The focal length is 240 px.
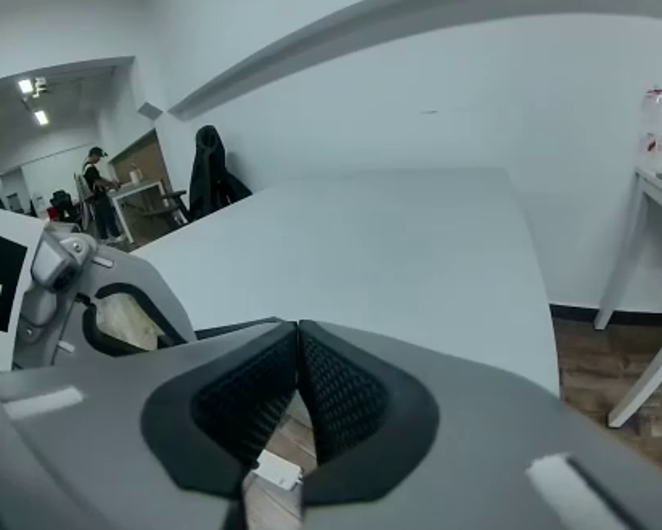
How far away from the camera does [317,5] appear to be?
0.66m

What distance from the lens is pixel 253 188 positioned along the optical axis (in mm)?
1761

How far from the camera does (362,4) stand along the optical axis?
606mm

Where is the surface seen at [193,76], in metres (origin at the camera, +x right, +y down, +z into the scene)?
(-1.017, -1.361, 1.264)

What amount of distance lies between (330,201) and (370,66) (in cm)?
70.4

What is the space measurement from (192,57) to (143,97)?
840mm

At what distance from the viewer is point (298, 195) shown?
36.12 inches

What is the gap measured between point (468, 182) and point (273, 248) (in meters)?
0.66

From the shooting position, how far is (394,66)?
0.82 metres

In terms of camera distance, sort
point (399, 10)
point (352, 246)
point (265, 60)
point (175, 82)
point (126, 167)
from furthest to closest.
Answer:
point (126, 167)
point (175, 82)
point (265, 60)
point (399, 10)
point (352, 246)

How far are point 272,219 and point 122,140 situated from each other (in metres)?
4.62

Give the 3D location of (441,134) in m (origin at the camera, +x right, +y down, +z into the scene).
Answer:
(0.487, -0.534, 0.898)

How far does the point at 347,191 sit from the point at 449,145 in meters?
0.51

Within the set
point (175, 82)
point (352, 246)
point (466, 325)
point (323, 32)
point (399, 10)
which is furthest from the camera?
point (175, 82)

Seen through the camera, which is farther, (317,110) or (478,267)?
(317,110)

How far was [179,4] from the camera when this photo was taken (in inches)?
36.72

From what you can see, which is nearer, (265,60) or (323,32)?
(323,32)

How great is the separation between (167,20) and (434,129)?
2279mm

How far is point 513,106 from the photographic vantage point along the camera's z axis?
0.69 metres

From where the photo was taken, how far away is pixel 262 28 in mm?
830

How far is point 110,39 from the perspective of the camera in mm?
1034

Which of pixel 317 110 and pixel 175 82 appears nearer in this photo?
pixel 317 110

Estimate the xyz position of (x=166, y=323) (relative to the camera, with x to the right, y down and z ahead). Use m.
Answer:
(-0.128, 0.052, 0.172)
